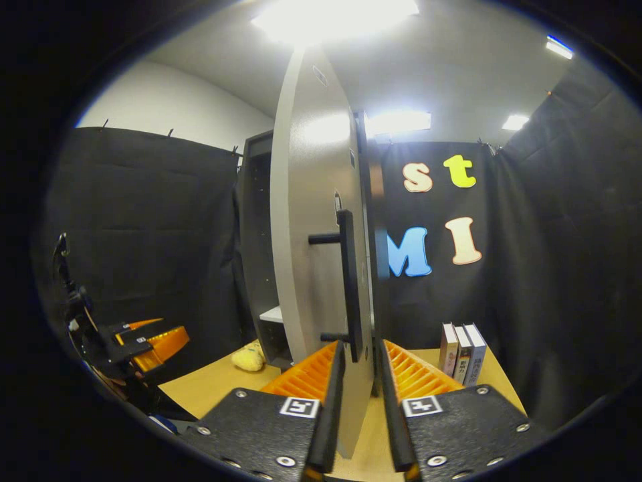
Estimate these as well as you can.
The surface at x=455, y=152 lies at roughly 43.0 inches from the camera.
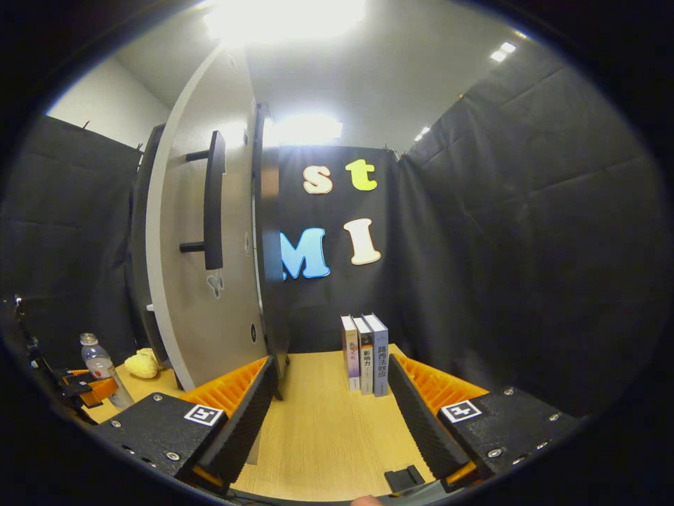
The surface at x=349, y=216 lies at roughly 49.9 inches from the camera.
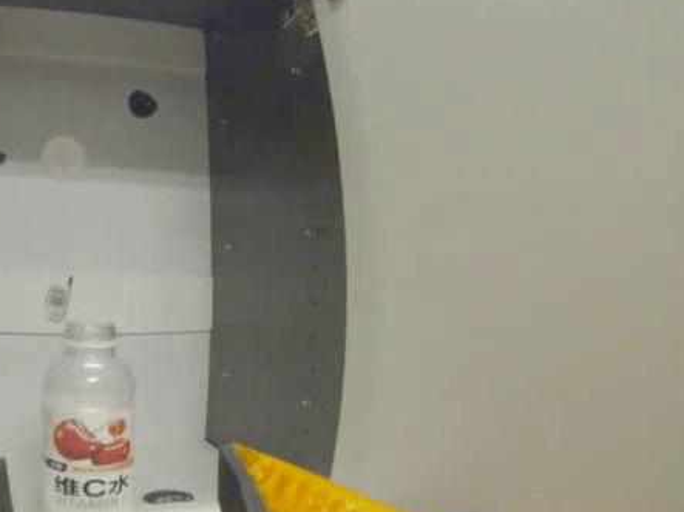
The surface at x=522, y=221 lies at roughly 9.8 inches from the camera.
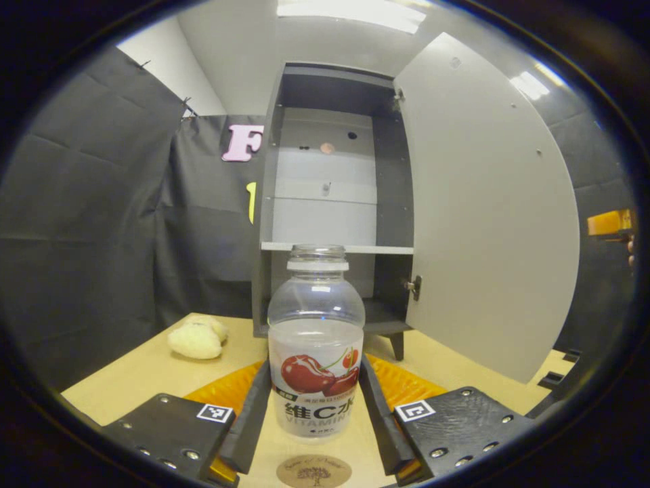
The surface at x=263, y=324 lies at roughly 16.0 inches from the camera.
